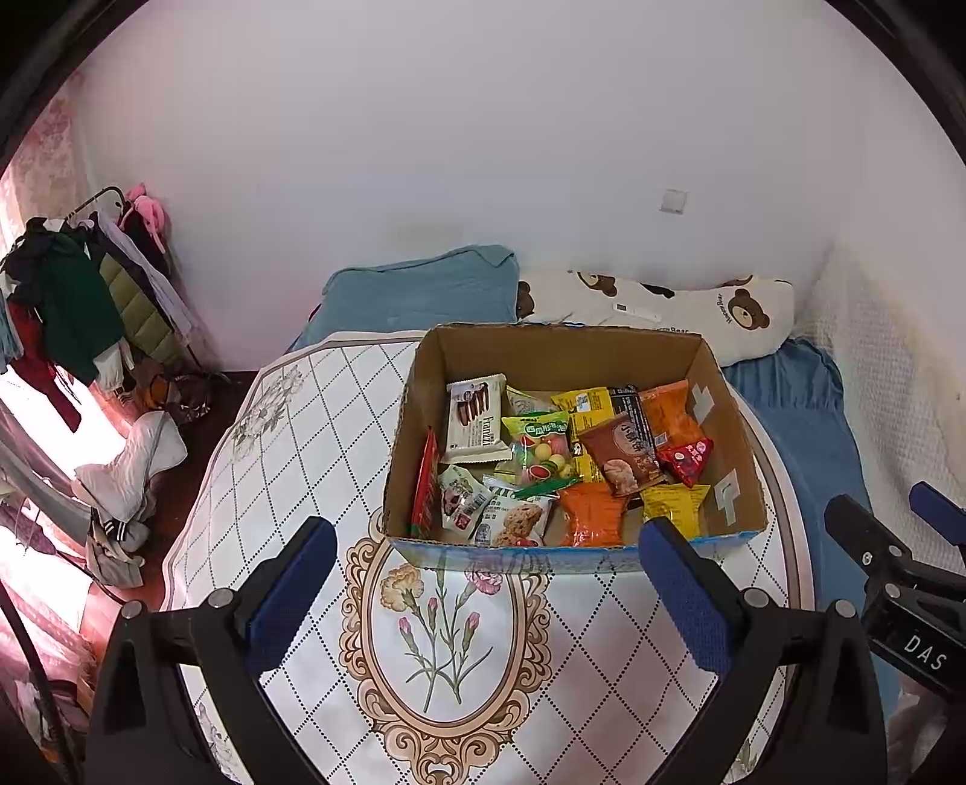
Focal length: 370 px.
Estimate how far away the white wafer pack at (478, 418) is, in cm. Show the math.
Physical size ≈ 6.6 cm
Endpoints: (448, 420), (501, 417)
Size in the image = √((501 − 448)² + (420 − 417)²) = 53 px
Distance = focal length × physical size ÷ size in the image = 370 × 6.6 ÷ 53 = 46.1 cm
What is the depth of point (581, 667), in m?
0.30
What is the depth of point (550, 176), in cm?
104.4
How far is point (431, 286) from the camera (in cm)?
122.3
